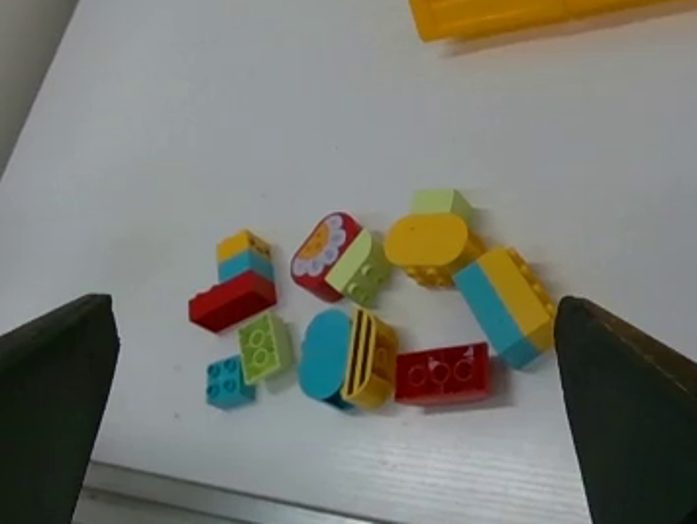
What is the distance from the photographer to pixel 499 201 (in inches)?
21.00

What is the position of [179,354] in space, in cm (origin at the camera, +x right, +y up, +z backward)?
(-13.8, -7.5, -64.1)

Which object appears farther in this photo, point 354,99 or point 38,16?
point 38,16

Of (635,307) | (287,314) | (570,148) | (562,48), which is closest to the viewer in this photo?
(635,307)

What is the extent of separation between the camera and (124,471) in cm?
62.6

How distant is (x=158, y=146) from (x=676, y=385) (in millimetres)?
727

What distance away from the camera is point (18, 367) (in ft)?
0.361

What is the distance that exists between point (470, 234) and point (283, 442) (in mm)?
197

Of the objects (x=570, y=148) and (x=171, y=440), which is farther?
(x=171, y=440)

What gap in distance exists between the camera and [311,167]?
0.645 meters

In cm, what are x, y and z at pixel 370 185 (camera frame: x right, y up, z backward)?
(1.7, 6.0, -60.2)

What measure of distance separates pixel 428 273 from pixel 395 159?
12.4 centimetres

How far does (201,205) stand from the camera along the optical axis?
2.301ft

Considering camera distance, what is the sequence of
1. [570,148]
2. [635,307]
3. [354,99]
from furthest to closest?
[354,99] > [570,148] > [635,307]

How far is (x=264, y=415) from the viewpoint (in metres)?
0.570

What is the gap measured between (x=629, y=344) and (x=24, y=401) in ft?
0.291

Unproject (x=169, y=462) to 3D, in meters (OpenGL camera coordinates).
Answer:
(-0.137, -0.153, -0.602)

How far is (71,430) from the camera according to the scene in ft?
0.428

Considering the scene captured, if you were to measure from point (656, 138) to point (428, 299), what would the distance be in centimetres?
18.3

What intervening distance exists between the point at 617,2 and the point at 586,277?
0.666 feet

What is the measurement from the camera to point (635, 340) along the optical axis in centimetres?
11.8

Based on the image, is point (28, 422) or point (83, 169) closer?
point (28, 422)

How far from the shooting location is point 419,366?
491mm
